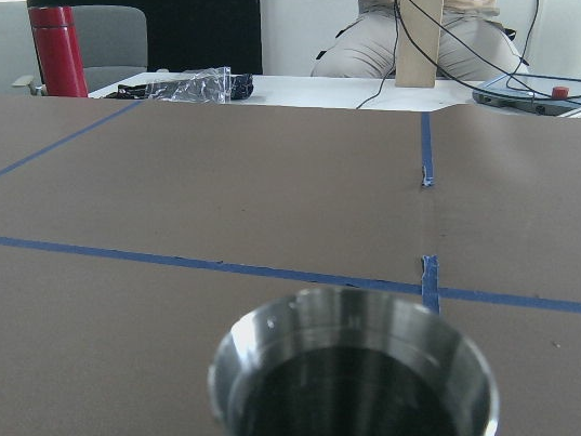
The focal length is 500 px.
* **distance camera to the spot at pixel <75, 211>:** 0.41 meters
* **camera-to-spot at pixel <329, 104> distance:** 1.10 meters
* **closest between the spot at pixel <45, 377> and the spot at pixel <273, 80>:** the spot at pixel <45, 377>
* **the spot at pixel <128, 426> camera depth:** 0.22 meters
